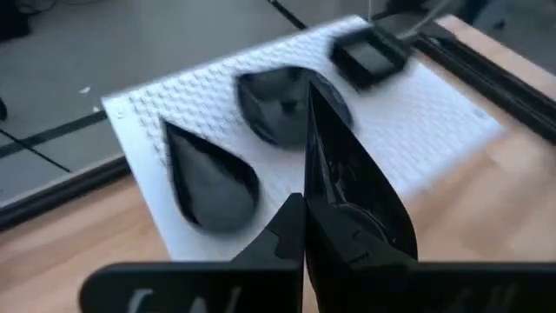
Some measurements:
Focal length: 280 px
Q: What's the range from the camera to the thin black plate at 334,151 (centimetres)?
A: Close to 14.1cm.
Q: the spot at 360,123 or the teardrop plate at 209,177 nearer to camera
A: Closer: the teardrop plate at 209,177
Q: The spot at 175,155 is how far from the camera (centimetres)?
A: Approximately 19.8cm.
